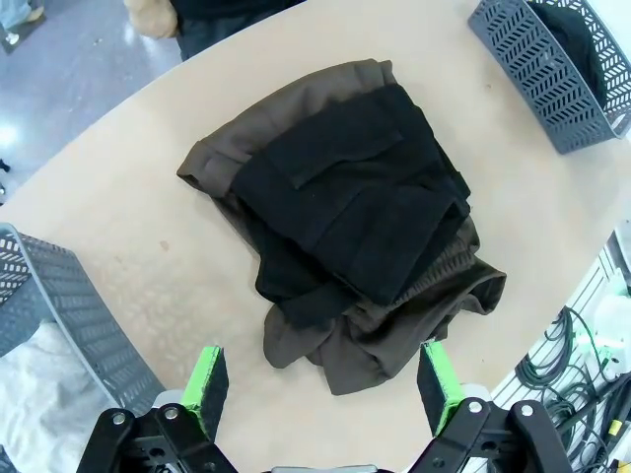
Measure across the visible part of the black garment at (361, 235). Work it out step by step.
Real size ≈ 16.7 cm
Edges: (295, 127), (398, 295)
Size in the image = √((398 − 295)² + (295 − 127)²) = 197 px
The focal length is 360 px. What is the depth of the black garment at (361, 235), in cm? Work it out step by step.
Distance from the camera = focal length × real size ÷ size in the image = 360 × 16.7 ÷ 197 = 30.5 cm
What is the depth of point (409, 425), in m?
0.40
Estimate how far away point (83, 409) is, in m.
0.28
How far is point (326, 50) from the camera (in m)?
0.43
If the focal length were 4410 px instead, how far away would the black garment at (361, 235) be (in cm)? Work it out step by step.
Distance from the camera = focal length × real size ÷ size in the image = 4410 × 16.7 ÷ 197 = 373.8 cm
